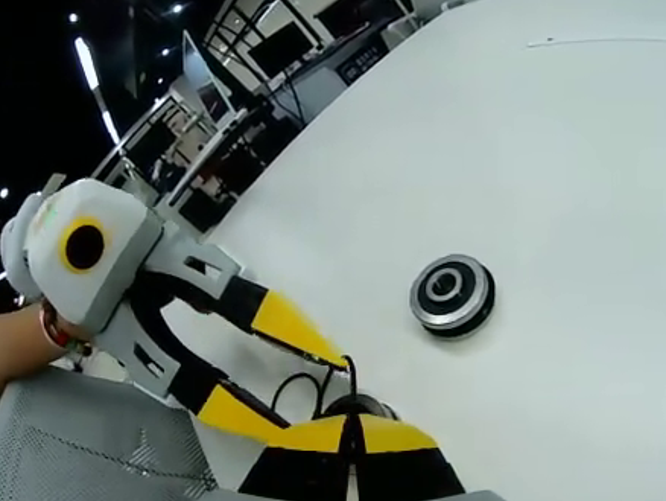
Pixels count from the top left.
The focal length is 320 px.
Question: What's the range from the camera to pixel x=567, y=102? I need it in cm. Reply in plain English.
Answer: Looks like 19.7 centimetres.

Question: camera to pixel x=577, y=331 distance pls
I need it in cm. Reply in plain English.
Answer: I'd say 10.7 centimetres.

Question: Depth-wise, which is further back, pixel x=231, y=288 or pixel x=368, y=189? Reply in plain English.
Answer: I think pixel x=368, y=189.

